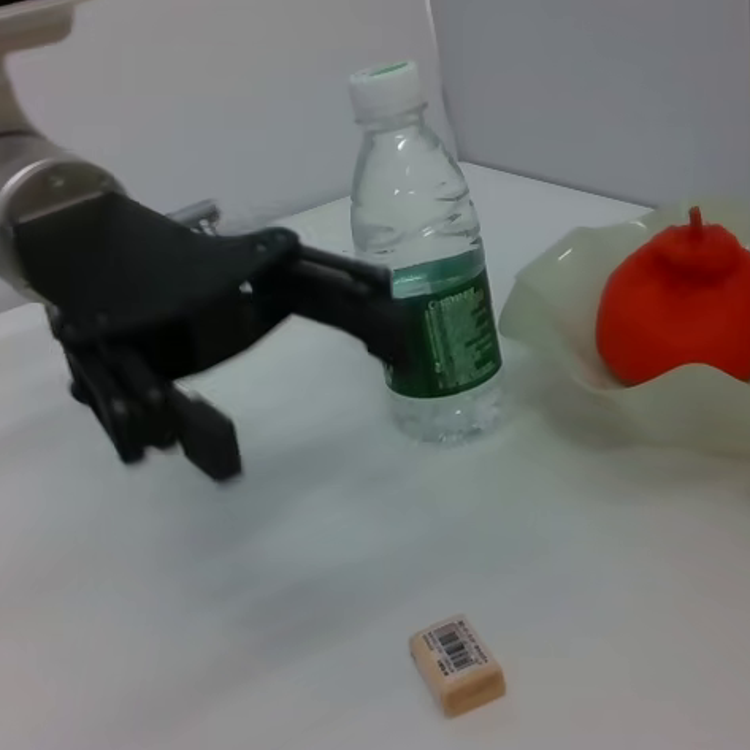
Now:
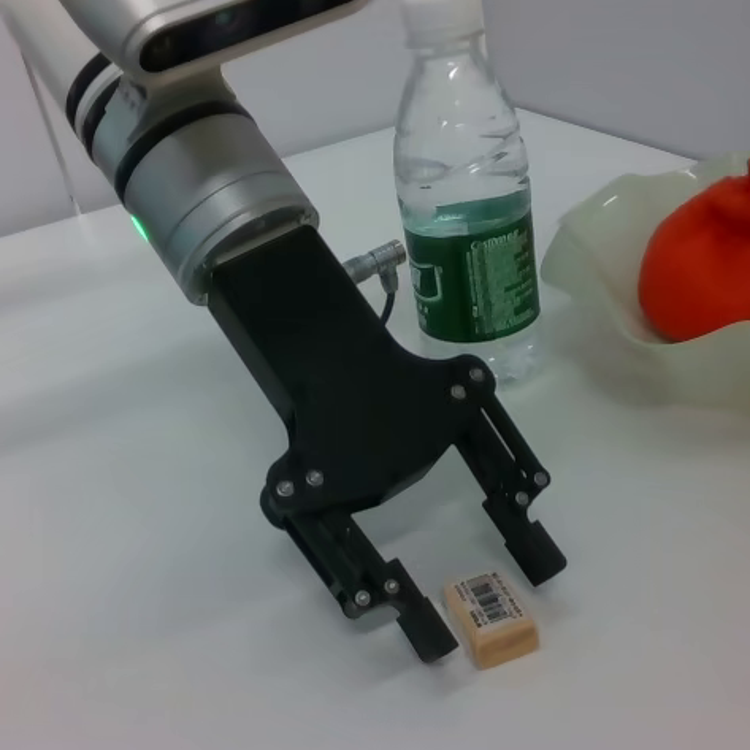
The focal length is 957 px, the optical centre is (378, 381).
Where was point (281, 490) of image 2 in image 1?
moved
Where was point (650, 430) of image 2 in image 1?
[611, 474]
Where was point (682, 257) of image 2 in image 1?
[633, 305]
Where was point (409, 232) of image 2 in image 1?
hidden
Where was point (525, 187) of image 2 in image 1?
[478, 247]
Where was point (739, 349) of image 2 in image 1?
[686, 392]
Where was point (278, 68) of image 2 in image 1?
[248, 140]
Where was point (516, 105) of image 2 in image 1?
[480, 163]
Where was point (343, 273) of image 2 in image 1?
moved
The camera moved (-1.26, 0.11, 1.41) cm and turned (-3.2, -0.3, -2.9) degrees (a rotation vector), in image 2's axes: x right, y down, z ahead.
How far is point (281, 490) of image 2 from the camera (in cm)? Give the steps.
Same point in image 1: it moved, so can't triangulate
Depth ≈ 28.5 cm
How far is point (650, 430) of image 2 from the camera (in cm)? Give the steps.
Same point in image 1: (611, 474)
Lens distortion: small
Corrected for the turn = (611, 474) rotated by (3.2, 0.3, 2.9) degrees = (612, 432)
Parallax in x = 612 - 650 = -38 px
Pixels from centre = 612 - 378 = 234 px
Depth = (focal length × move right - pixels from centre × move ahead) / parallax = (957 × (-1.26) - 234 × 1.41) / (-38) = (-1205.82 - 329.94) / (-38) = -1535.76 / (-38) = 40.4 cm
